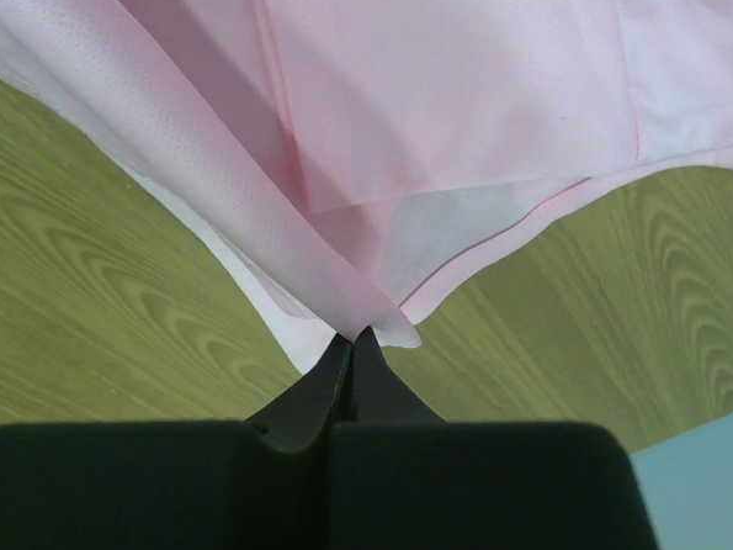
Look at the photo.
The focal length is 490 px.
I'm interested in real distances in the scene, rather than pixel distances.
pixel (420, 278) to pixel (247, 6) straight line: 12.9 cm
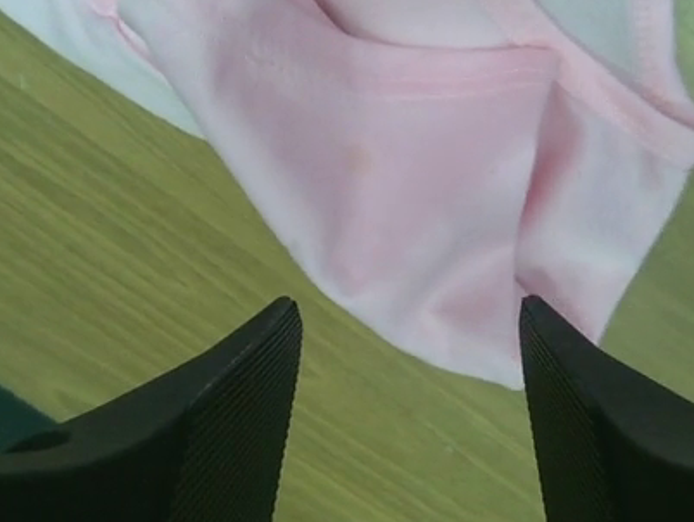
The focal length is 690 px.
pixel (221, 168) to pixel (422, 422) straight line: 13.8 cm
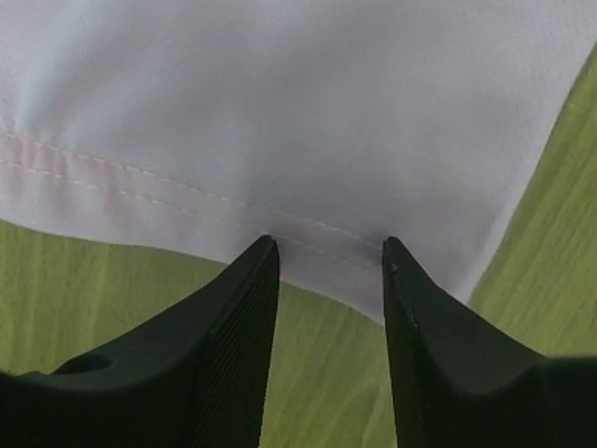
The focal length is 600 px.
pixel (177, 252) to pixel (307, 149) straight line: 4.5 cm
